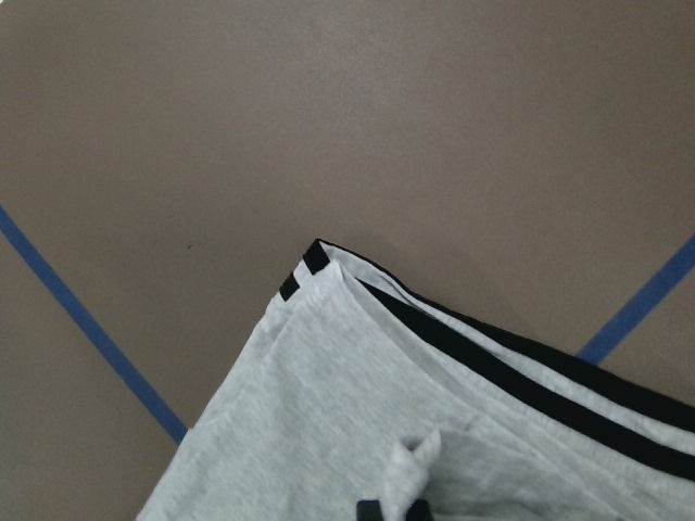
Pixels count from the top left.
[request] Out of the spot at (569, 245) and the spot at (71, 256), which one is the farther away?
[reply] the spot at (71, 256)
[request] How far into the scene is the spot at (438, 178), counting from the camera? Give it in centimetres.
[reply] approx. 26 cm
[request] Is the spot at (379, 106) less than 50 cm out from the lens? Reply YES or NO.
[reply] YES
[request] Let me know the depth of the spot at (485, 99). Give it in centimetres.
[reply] approx. 26 cm
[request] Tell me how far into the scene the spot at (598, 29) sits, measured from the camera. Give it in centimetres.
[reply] approx. 25 cm
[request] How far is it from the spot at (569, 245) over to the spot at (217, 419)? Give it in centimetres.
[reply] approx. 19 cm
